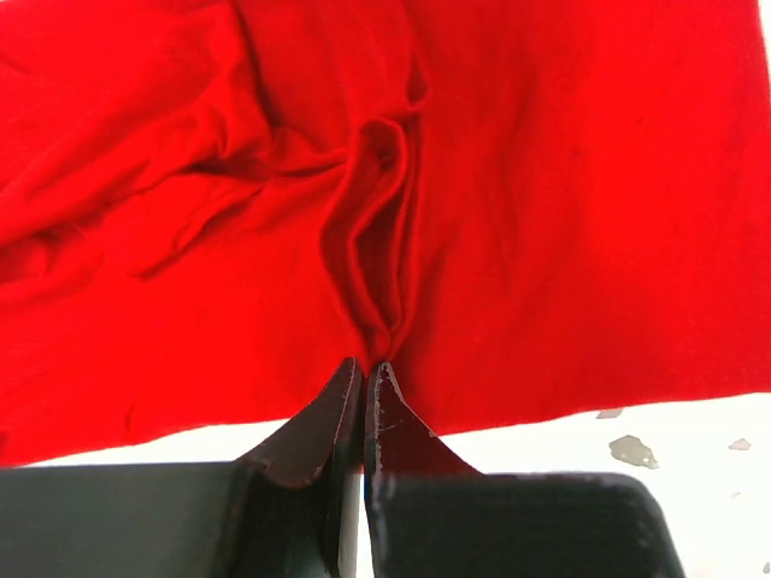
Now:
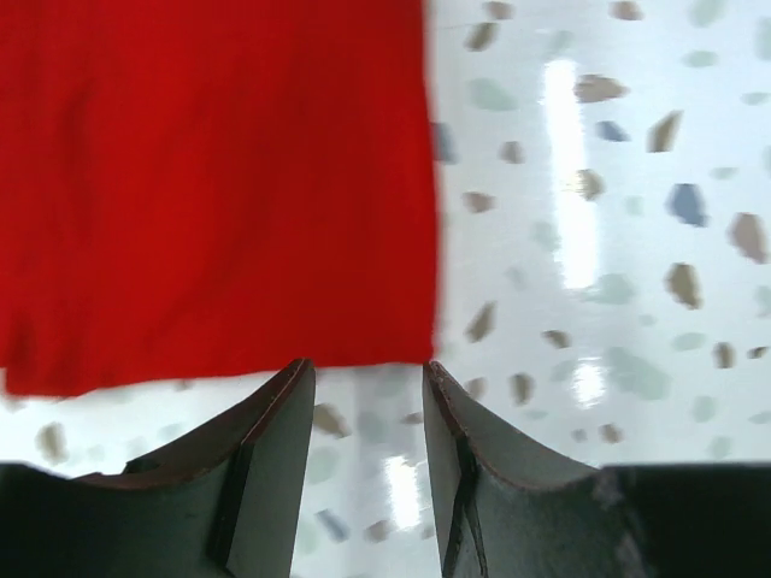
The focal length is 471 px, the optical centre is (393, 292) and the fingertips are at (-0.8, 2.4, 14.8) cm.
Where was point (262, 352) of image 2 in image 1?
[577, 387]
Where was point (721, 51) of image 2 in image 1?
out of view
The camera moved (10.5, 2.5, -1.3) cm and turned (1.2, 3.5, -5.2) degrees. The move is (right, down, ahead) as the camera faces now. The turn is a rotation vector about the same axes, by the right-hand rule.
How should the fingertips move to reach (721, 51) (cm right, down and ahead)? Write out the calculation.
Same point in image 1: out of view, so can't triangulate
Estimated depth ≈ 18.5 cm
Right of the camera ≈ 13.1 cm
Down from the camera ≈ -9.6 cm
Offset = (right, down, depth) - fingertips = (13.1, -9.6, 18.5) - (-0.8, 2.4, 14.8) = (13.9, -12.0, 3.7) cm
Between the fingers? no
